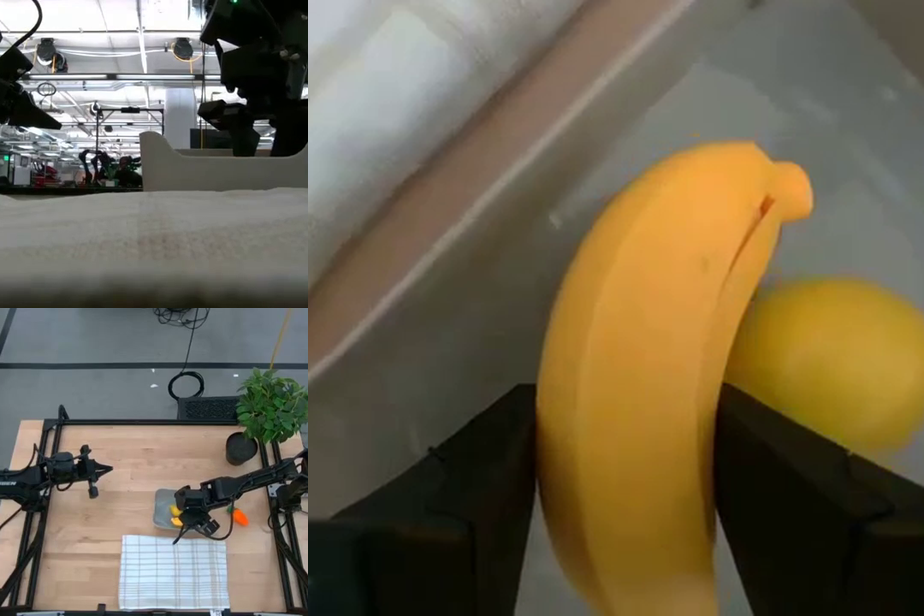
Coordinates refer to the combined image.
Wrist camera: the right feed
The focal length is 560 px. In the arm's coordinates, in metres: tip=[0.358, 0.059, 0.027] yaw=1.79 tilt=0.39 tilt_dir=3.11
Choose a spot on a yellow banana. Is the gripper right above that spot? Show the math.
Yellow banana: at (649, 344)
Going straight down, the gripper lands at: (618, 403)
Gap right in the picture ≈ -0.002 m
Gap up in the picture ≈ 0.014 m
Picture right, in the arm's axes = (cos(yaw), sin(yaw)) = (cos(1.79), sin(1.79)) = (-0.217, 0.976)
Picture up, in the arm's axes = (-sin(yaw), cos(yaw)) = (-0.976, -0.217)
Move = gap right × picture right + gap up × picture up = -0.002 × (-0.217, 0.976) + 0.014 × (-0.976, -0.217) = (-0.013, -0.005) m
Target = tip + move = (0.358, 0.059) + (-0.013, -0.005) = (0.345, 0.054) m
Length of the move = √((-0.013)² + (-0.005)²) = 0.014 m
Lined up (within 0.02 m)? 0.014 < 0.02, so yes
